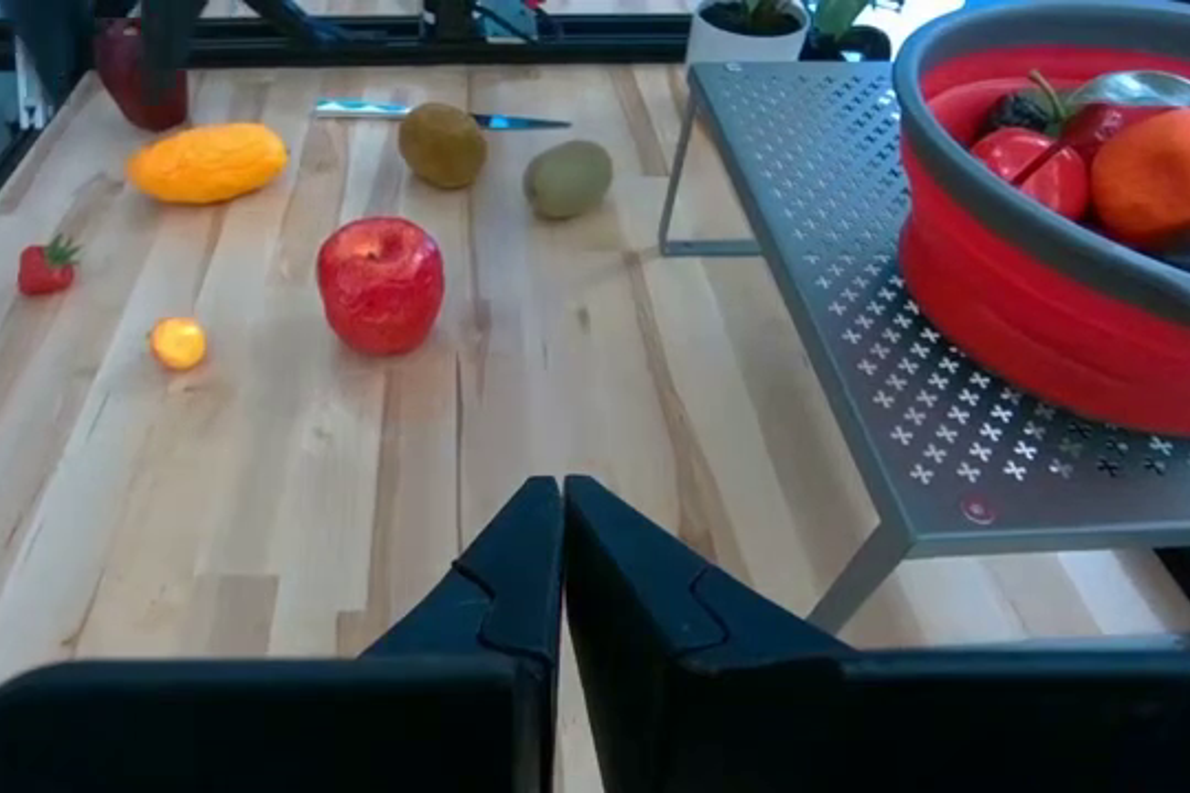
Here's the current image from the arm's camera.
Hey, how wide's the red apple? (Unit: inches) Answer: About 2.8 inches.
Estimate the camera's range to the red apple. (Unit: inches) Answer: About 15.7 inches.
